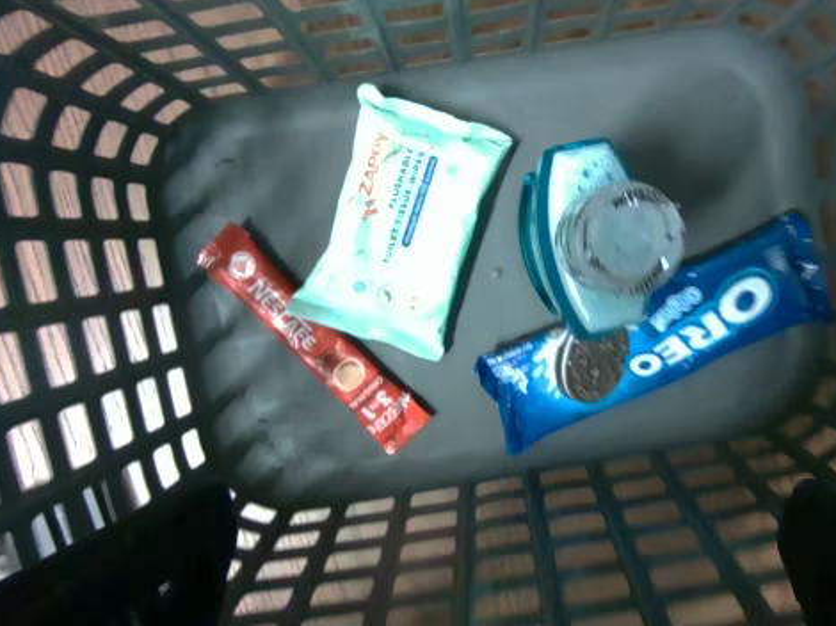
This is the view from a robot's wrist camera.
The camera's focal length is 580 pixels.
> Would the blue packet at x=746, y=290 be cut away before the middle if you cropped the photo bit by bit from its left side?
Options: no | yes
no
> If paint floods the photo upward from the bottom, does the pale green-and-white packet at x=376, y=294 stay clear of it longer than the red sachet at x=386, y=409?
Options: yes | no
yes
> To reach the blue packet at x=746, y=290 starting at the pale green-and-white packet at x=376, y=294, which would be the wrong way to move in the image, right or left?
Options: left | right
left
